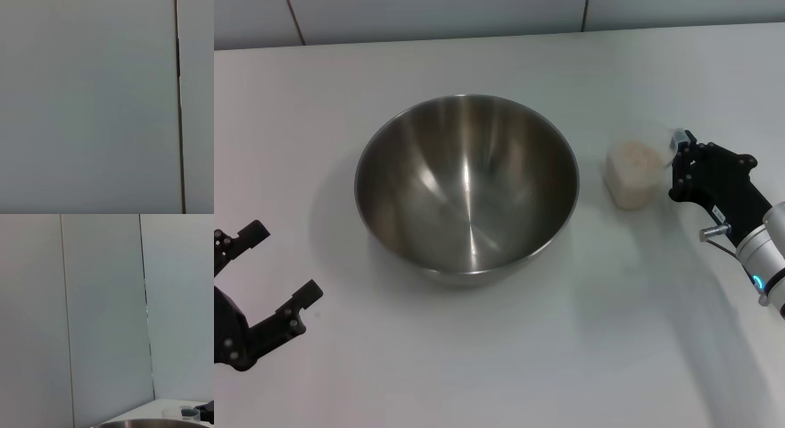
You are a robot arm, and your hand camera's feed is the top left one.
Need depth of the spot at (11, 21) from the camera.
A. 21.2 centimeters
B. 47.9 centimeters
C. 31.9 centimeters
B

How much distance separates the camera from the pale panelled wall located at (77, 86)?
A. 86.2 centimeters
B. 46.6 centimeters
B

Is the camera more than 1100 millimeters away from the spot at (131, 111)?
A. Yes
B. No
B

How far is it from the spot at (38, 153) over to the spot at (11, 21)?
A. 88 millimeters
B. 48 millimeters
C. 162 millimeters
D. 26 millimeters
C

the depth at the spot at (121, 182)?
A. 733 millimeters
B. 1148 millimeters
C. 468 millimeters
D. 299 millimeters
C

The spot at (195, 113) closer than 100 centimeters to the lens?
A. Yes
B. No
A

